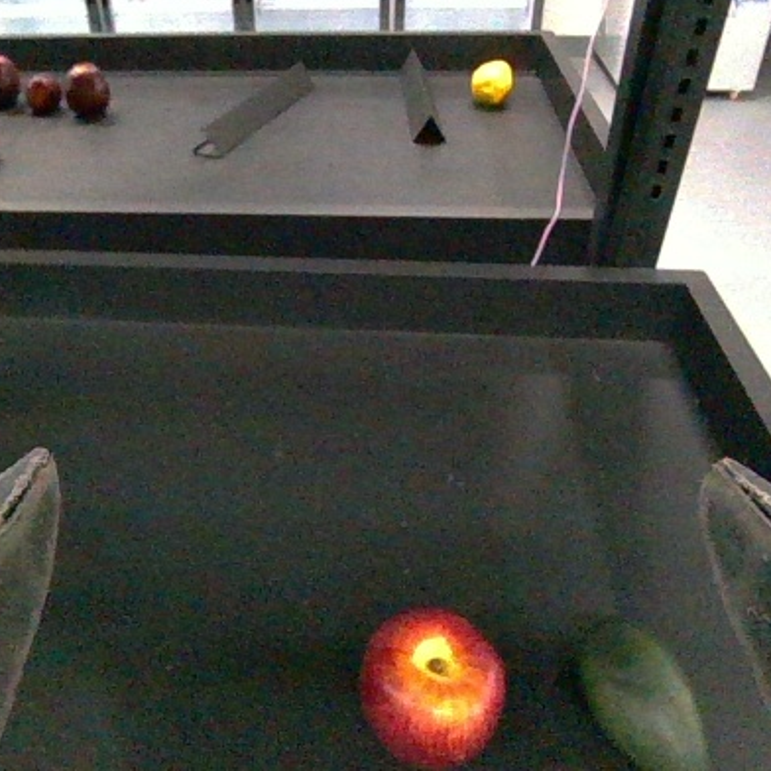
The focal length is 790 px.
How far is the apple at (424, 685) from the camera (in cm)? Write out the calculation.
Actual size ≈ 7.7 cm
Opposite edges: (362, 670), (501, 705)
Size in the image = √((501 - 362)² + (705 - 670)²) = 143 px
Distance from the camera = focal length × actual size / size in the image = 790 × 7.7 / 143 = 42.5 cm
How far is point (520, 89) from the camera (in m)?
1.408
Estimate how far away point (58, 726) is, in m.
0.468
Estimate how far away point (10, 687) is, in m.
0.086
